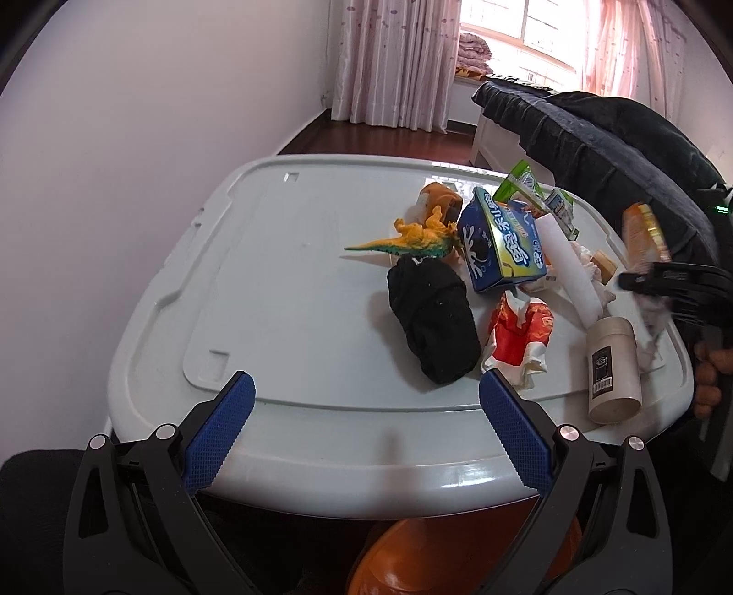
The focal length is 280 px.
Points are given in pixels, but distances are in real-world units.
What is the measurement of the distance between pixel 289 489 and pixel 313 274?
0.573 feet

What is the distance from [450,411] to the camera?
0.170 metres

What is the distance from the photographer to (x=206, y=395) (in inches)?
6.36

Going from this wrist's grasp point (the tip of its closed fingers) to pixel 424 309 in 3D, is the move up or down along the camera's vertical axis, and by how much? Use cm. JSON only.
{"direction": "up", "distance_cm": 2.7}

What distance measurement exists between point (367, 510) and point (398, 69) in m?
2.048

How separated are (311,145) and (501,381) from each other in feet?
5.499

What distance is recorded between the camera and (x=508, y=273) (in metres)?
0.202

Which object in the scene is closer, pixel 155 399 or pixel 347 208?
pixel 155 399

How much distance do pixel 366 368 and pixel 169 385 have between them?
148 millimetres

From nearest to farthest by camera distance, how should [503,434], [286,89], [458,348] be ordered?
[503,434]
[458,348]
[286,89]

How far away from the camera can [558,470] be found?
50 mm

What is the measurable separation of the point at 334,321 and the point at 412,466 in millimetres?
120

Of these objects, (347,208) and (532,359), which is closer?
(532,359)

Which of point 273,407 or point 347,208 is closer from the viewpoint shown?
point 273,407

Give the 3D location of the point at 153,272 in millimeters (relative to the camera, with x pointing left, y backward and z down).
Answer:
(490, -500, -56)

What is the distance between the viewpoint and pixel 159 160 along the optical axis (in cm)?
43.3

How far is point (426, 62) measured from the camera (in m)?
1.330

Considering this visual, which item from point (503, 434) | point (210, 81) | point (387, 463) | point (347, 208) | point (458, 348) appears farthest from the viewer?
point (210, 81)

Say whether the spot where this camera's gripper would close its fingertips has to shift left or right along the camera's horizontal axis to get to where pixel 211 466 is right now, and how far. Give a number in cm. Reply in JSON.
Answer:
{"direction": "left", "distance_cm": 4.8}

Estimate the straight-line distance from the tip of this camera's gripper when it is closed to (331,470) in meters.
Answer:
0.068

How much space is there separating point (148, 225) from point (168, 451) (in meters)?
0.614

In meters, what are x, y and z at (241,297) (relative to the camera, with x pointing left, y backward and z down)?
(0.108, -0.221, 0.000)

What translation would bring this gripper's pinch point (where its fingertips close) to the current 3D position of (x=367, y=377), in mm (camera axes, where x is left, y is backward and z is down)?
(1, -53, 19)

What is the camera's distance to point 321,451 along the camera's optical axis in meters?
0.148

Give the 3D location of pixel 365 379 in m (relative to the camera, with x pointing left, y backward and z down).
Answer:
(0.002, -0.183, 0.055)

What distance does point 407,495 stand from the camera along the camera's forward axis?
0.129m

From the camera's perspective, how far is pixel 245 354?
0.186 metres
